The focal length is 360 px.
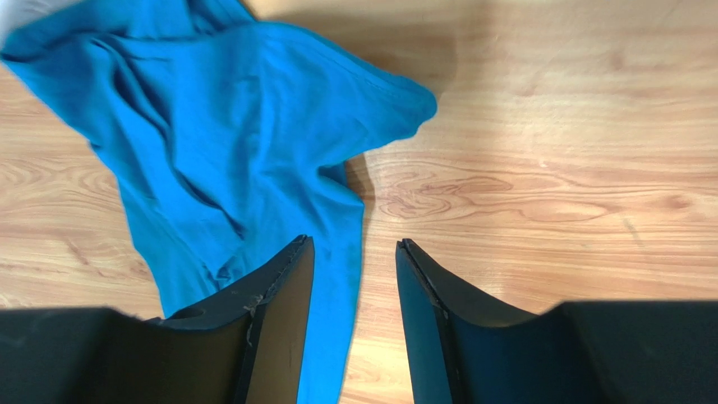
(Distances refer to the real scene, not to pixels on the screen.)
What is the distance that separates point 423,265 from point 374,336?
23.1 centimetres

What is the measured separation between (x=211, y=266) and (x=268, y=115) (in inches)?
5.86

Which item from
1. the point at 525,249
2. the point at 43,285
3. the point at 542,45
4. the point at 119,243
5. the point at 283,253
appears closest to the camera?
the point at 283,253

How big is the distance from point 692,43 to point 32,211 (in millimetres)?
545

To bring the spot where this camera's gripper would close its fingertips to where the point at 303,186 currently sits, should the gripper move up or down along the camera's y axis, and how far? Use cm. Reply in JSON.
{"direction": "up", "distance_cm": 2.7}

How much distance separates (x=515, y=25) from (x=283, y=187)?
6.30 inches

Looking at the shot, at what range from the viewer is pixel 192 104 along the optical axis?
0.217 m

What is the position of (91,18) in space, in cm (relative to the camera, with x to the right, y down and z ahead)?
(-16.4, -11.4, 22.3)

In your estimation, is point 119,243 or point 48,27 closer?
point 48,27

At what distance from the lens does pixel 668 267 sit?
20.4 centimetres

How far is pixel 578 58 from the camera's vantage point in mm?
167

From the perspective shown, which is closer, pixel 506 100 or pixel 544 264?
pixel 506 100

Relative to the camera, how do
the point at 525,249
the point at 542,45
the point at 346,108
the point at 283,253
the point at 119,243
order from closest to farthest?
1. the point at 283,253
2. the point at 542,45
3. the point at 346,108
4. the point at 525,249
5. the point at 119,243

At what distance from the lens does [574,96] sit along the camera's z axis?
0.175 meters

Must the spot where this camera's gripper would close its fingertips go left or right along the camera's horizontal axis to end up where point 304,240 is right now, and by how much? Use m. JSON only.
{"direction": "left", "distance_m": 0.018}

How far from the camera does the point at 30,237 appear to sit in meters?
0.414

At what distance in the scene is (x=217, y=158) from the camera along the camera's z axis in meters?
0.233

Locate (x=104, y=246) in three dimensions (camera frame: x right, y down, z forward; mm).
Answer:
(-260, 47, 373)

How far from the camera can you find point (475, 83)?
18.6 centimetres

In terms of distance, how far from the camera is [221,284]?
317mm

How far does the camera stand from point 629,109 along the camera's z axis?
0.561ft

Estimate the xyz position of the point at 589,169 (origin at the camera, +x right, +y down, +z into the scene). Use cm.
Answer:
(12.5, -1.7, 19.0)

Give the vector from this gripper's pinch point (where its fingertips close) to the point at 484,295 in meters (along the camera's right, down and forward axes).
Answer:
(0.031, 0.005, -0.064)

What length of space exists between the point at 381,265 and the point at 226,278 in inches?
5.39

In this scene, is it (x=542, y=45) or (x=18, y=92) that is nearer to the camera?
(x=542, y=45)

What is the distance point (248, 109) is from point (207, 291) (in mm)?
196

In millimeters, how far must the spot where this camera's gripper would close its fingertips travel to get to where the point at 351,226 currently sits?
102
